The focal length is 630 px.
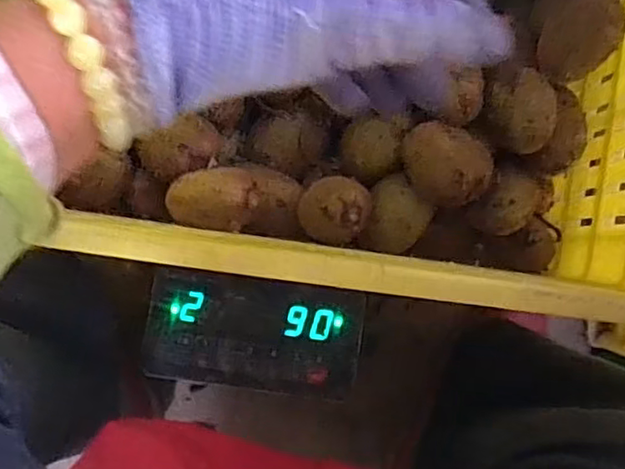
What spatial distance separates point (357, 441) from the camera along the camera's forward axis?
0.671 metres

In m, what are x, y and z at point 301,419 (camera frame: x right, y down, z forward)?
(-0.011, 0.195, 0.664)

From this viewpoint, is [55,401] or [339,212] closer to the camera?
[339,212]

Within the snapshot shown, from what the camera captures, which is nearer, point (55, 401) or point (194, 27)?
point (194, 27)

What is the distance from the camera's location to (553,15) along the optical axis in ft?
1.458

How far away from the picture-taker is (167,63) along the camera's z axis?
0.616ft

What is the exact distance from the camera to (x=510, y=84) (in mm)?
428

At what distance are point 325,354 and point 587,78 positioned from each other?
31.7 centimetres

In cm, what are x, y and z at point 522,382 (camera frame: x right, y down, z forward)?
(13.9, 9.8, 41.4)

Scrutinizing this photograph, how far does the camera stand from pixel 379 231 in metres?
0.455

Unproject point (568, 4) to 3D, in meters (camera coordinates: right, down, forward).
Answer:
(0.178, -0.159, 0.435)

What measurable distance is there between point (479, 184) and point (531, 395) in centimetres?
14.1

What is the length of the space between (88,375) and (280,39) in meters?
0.423

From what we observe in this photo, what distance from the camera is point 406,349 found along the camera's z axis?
668mm

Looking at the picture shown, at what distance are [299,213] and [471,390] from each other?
0.186 meters

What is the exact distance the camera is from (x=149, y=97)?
7.63 inches

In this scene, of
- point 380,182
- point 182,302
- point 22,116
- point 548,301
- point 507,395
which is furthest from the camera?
point 182,302

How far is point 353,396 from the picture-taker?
2.219 ft

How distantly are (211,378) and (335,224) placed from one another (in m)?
0.231

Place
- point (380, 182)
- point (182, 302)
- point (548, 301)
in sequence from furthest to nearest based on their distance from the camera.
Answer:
point (182, 302), point (380, 182), point (548, 301)

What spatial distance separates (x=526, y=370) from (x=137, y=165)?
1.035 ft

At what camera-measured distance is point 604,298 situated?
29.0 cm

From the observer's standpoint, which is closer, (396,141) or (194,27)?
(194,27)
